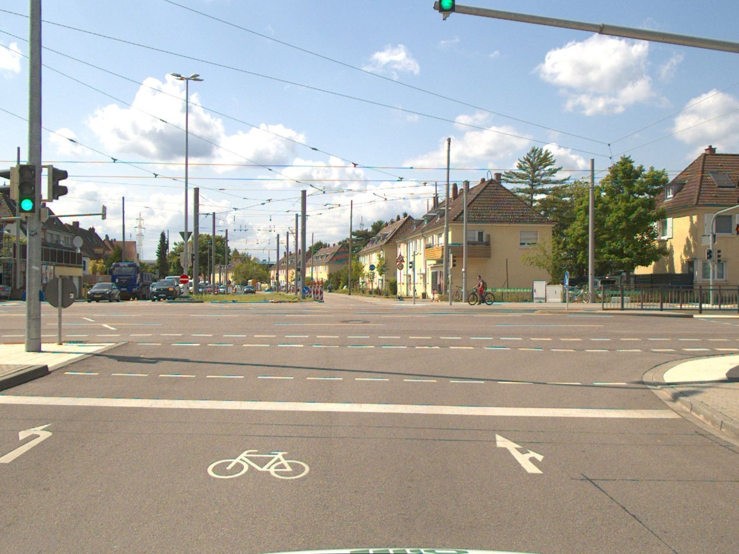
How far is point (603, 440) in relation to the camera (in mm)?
7234

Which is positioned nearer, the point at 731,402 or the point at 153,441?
the point at 153,441

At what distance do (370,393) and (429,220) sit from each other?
68.8 meters

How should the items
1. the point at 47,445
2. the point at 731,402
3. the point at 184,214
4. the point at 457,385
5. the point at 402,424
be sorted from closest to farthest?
the point at 47,445, the point at 402,424, the point at 731,402, the point at 457,385, the point at 184,214

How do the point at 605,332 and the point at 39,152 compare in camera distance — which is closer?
the point at 39,152

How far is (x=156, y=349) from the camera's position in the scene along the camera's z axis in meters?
14.1

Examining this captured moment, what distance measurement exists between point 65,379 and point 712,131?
11.3m

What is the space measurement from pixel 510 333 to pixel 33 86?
11.5m

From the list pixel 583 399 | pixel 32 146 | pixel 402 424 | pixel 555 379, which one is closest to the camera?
pixel 402 424

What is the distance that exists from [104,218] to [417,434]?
45.7m

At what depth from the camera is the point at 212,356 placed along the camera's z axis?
1325 centimetres

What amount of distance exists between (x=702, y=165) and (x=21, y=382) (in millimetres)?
51718

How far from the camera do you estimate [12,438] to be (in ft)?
22.2

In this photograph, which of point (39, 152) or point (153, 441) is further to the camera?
point (39, 152)

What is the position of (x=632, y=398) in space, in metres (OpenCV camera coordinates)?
(3.45, 1.52, 9.78)

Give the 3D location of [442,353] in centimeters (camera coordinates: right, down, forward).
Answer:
(138, 139, 1415)

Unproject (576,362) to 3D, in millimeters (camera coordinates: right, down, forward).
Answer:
(3672, 1449, 13261)

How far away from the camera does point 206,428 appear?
7270mm

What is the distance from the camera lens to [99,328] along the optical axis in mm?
18759

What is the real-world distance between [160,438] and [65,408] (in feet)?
5.85

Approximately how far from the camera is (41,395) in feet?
29.3

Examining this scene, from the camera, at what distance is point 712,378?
11.1 meters

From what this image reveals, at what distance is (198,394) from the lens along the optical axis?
9372 mm
